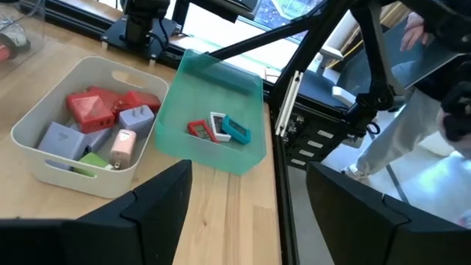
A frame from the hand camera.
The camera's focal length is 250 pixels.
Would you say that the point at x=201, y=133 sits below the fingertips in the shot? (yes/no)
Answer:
no
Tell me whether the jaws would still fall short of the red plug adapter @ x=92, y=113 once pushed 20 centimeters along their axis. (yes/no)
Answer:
yes
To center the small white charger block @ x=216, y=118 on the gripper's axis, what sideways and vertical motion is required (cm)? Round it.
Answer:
left: 3 centimeters, down: 10 centimeters
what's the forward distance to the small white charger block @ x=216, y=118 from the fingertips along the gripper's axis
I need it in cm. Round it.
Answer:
~39 centimeters
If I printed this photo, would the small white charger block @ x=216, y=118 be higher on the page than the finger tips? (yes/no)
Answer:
yes
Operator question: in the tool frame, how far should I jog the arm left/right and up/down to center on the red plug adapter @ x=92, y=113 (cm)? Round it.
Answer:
left: 20 centimeters, down: 5 centimeters
